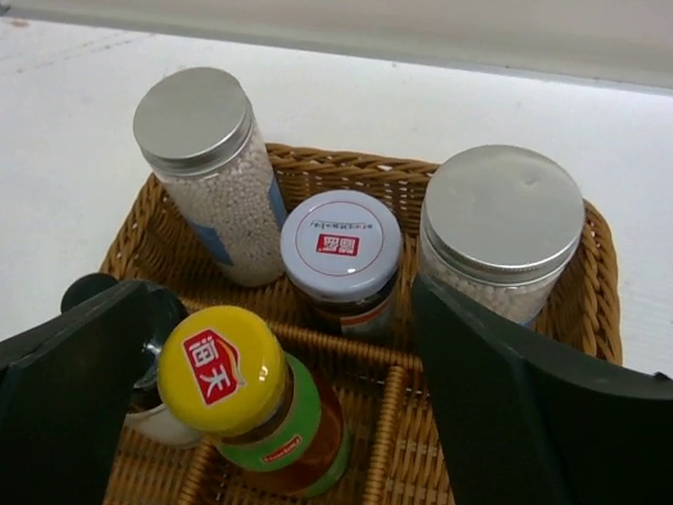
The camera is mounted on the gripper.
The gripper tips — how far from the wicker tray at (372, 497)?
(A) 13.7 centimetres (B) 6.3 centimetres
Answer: A
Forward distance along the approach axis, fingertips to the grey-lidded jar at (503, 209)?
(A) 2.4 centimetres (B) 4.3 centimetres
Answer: B
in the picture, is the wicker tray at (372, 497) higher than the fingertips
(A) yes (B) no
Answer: B
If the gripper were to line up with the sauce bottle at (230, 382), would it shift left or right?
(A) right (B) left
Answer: B
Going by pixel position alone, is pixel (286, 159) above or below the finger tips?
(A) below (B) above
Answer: B
